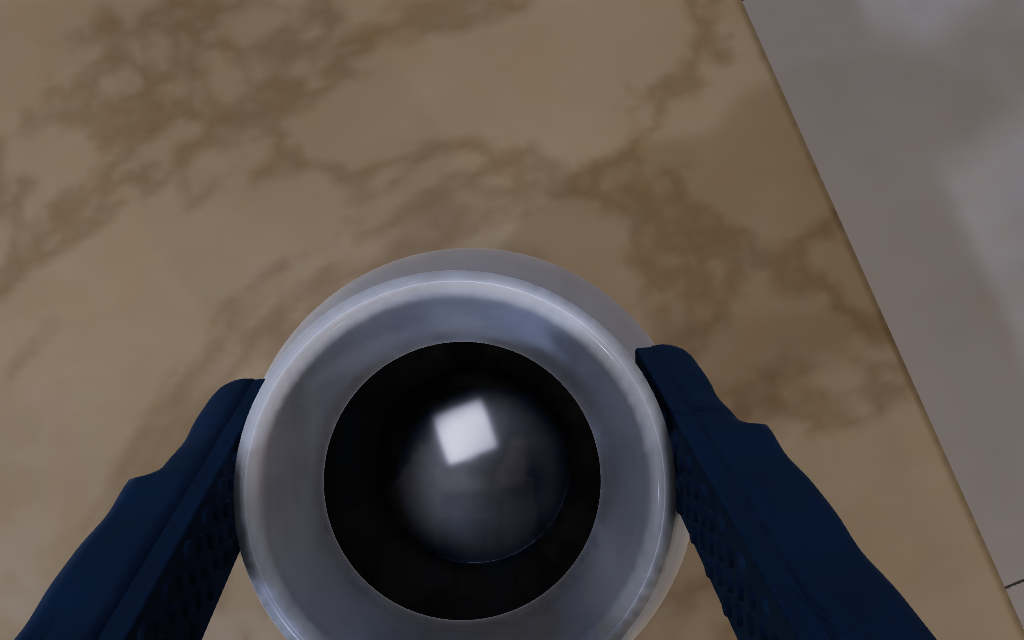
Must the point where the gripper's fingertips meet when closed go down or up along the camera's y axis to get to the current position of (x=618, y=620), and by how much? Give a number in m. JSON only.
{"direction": "down", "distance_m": 0.033}

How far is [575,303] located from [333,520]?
129mm

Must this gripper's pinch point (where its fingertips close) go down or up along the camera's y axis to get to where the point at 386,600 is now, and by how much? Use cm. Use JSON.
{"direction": "down", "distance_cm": 3.9}

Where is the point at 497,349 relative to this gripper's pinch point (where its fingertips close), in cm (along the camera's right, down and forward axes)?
(0.6, -0.5, 13.8)

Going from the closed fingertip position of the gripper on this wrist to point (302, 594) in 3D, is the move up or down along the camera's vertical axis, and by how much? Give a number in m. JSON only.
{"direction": "down", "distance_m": 0.030}

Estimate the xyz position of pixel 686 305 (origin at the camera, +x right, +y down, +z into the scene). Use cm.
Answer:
(8.5, -0.7, 38.2)

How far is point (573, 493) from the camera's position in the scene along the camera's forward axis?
30.7cm

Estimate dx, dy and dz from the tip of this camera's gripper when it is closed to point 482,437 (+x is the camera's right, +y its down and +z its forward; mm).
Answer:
(0, 30, 147)

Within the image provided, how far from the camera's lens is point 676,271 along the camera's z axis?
38.5 centimetres

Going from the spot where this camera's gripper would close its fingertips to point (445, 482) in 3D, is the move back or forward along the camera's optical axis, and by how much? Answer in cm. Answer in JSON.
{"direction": "forward", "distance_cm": 14.4}

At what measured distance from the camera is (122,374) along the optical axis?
367 mm

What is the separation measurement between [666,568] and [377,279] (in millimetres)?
111

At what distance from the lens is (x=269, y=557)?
130 millimetres

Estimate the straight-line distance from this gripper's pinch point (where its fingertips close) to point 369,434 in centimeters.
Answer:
14.6

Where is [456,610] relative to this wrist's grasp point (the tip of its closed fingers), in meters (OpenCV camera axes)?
(-0.008, 0.086, 0.110)

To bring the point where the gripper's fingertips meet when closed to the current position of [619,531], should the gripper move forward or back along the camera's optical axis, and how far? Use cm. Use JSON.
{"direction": "back", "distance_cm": 2.4}

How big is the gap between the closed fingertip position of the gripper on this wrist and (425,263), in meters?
0.06

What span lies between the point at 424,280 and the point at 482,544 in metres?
0.20

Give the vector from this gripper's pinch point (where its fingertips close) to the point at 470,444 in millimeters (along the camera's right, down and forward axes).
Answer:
(-5, 33, 147)

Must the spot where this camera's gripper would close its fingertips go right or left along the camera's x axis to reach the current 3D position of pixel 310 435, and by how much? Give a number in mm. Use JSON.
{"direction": "left", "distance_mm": 27}
